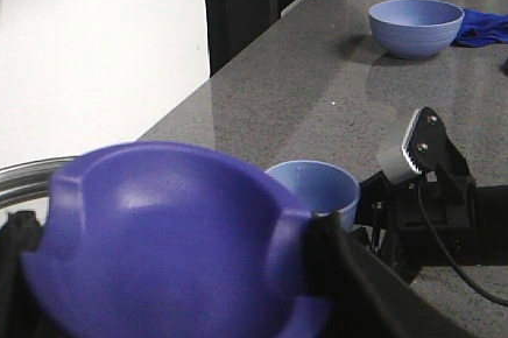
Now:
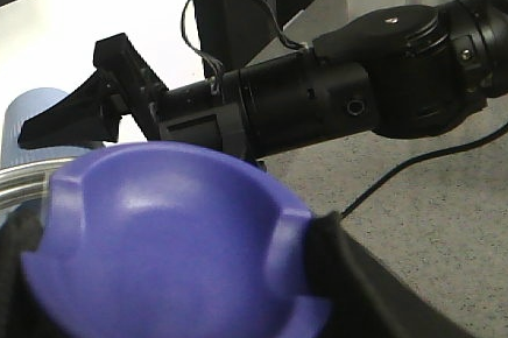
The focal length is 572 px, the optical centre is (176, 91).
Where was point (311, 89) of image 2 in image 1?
moved
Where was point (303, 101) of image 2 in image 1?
moved
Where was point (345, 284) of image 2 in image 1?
on the gripper
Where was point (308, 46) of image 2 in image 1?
moved
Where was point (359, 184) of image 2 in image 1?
[364, 171]
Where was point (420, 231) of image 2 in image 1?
hidden
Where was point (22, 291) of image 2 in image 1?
on the gripper
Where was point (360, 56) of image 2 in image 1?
moved
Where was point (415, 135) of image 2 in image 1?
moved
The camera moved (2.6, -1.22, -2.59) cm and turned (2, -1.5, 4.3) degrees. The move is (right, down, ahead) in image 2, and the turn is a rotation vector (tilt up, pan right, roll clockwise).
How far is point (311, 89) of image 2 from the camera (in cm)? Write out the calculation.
Match in image 1: it moved, so can't triangulate
Depth by eye ~ 32.2 cm
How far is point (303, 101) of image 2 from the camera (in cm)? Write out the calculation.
Match in image 1: it moved, so can't triangulate
Depth by eye ~ 32.2 cm
